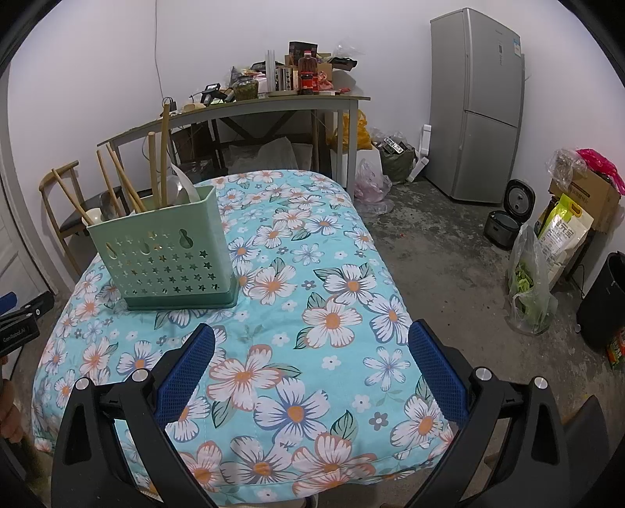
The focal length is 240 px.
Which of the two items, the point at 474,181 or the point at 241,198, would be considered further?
the point at 474,181

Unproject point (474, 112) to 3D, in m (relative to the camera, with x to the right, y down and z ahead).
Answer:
(1.164, -1.033, 1.167)

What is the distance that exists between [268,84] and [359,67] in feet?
3.587

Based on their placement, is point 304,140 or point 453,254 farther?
point 304,140

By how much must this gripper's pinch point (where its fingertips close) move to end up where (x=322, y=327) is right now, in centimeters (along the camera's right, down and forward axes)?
(1.4, 4.0, 13.1)

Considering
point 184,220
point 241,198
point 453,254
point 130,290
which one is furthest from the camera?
point 453,254

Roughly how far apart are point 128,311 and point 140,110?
2.138 meters

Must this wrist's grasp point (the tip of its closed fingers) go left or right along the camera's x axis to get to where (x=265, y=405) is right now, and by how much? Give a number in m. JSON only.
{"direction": "left", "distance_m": 0.042}

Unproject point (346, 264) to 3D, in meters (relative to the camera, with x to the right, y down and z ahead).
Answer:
(0.052, 0.009, 0.337)

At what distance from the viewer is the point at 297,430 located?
17.5cm

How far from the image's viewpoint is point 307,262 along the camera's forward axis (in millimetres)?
347

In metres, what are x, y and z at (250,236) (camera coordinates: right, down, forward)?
(-0.100, -0.038, 0.403)

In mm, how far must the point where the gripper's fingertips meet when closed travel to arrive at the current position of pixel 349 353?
127

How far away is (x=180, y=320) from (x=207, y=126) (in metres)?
1.956

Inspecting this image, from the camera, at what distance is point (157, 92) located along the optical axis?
154.8 centimetres

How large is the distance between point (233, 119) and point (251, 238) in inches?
64.13

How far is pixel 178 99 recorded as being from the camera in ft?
5.425

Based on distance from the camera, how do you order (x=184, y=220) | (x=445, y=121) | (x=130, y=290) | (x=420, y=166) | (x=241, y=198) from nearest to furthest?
1. (x=184, y=220)
2. (x=130, y=290)
3. (x=241, y=198)
4. (x=445, y=121)
5. (x=420, y=166)

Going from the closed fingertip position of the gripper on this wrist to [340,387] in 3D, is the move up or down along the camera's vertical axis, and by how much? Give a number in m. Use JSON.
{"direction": "down", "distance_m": 0.086}

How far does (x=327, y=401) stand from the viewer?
0.639 feet

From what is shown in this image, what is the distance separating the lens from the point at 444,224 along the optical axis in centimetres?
138.3

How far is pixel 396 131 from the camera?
74.43 inches

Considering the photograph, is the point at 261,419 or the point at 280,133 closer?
the point at 261,419

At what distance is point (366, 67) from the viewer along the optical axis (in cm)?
153.4

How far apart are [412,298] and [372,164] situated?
0.991 meters

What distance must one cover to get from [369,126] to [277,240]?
196.3 centimetres

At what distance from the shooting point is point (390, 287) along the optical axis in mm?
309
